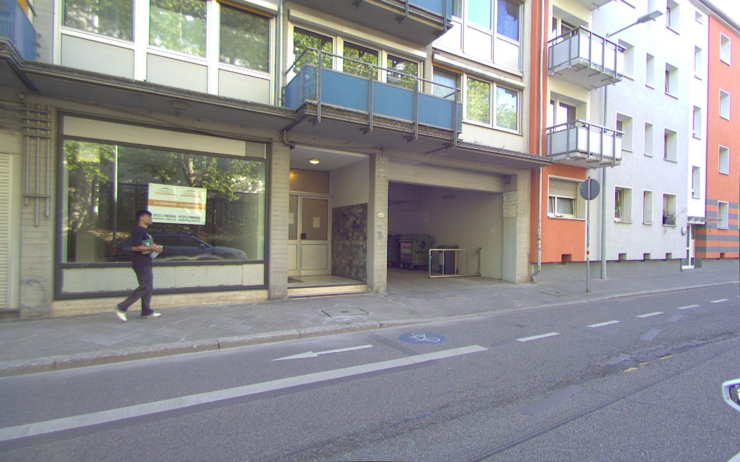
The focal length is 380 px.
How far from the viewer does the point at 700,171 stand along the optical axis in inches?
740

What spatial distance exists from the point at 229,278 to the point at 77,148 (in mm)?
3498

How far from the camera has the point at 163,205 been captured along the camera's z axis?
7270 mm

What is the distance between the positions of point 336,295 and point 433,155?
4.58 metres

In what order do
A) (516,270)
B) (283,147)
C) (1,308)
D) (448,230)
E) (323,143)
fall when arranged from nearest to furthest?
(1,308), (283,147), (323,143), (516,270), (448,230)

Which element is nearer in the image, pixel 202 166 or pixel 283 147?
pixel 283 147

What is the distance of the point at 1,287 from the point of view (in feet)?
20.0

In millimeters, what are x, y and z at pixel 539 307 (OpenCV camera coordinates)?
(3699, 1589, 8449)

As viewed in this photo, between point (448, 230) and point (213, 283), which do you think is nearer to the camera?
point (213, 283)

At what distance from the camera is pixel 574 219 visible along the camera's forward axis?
44.1 ft

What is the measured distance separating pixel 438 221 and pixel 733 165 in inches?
711

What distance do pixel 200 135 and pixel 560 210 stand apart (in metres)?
11.9

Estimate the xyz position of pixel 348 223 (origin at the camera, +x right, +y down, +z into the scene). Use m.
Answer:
(-0.67, -0.27, 10.61)

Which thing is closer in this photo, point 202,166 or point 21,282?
point 21,282

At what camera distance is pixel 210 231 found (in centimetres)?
1666

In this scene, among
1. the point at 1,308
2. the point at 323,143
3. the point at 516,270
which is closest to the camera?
the point at 1,308

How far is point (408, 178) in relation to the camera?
10649 millimetres

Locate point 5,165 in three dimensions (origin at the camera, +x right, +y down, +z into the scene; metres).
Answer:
(-5.92, -1.06, 6.11)

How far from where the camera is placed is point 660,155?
16662 millimetres

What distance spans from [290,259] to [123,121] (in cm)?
531

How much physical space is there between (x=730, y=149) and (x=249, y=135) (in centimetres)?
2530

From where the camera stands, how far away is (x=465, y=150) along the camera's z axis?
10041 mm

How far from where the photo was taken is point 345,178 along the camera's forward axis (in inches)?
421
